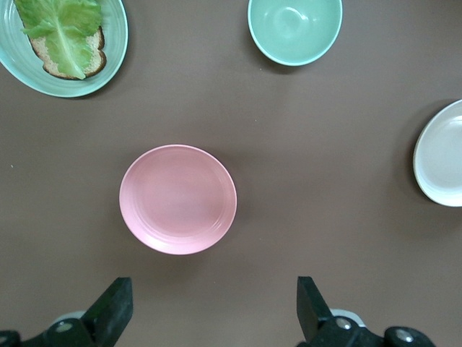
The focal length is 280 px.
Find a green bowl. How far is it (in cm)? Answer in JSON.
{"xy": [294, 32], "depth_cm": 42.9}
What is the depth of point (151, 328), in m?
0.568
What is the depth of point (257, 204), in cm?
51.3
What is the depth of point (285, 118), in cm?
47.6
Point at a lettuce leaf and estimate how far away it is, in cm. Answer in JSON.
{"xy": [65, 22], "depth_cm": 39.2}
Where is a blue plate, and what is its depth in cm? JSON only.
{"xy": [18, 57], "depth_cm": 41.4}
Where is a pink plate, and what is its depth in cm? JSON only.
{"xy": [178, 200], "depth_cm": 50.1}
